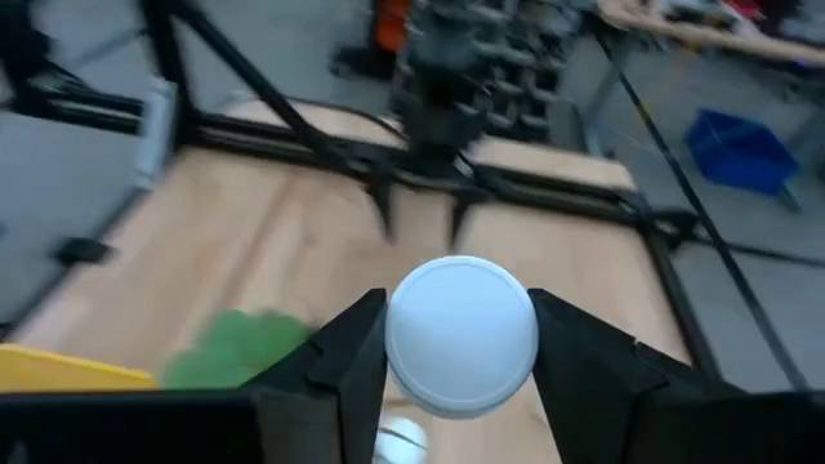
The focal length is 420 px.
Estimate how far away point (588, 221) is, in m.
0.678
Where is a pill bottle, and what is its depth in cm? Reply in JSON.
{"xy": [460, 334], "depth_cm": 10.3}
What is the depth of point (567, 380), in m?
0.080
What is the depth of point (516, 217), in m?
0.660
